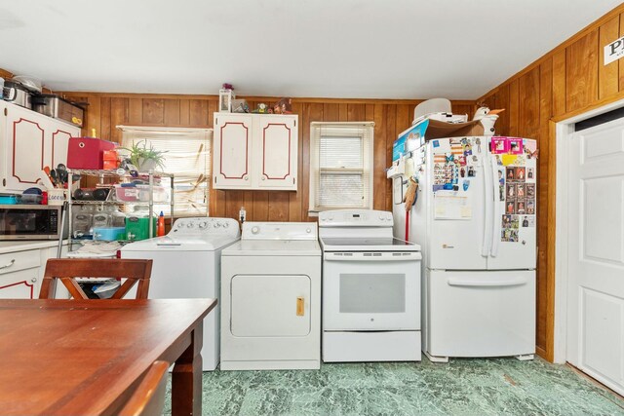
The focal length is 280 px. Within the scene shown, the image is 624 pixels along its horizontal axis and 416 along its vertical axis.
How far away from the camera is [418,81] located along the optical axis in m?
2.59

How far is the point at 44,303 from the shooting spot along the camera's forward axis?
42.1 inches

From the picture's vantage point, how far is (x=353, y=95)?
290 centimetres

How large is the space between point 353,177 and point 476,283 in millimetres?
1523

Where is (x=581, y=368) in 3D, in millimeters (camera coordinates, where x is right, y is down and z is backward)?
(1927, 1150, -1980)

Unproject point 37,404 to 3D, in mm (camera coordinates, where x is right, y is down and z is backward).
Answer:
(-528, 379, -533)

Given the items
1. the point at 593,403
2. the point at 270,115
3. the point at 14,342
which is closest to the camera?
the point at 14,342

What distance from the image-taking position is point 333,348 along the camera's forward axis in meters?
2.05

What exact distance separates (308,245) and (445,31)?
1830 mm

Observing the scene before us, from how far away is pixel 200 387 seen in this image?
98 centimetres

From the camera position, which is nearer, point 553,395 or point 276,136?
point 553,395

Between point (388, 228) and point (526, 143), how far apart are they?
1.27m

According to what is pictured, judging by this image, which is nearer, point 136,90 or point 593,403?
point 593,403

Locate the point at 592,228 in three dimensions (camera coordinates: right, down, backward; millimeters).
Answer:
(1942, 142, -1919)

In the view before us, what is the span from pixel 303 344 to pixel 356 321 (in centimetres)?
42

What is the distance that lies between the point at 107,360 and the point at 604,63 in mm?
2882

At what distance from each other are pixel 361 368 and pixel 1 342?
193 cm

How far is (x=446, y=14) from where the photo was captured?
1.71m

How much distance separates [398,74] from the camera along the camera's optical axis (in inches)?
97.2

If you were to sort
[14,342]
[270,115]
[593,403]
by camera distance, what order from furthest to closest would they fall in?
[270,115] > [593,403] > [14,342]

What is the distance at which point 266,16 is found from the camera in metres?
1.75

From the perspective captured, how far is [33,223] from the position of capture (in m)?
2.24

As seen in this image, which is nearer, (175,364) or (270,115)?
(175,364)
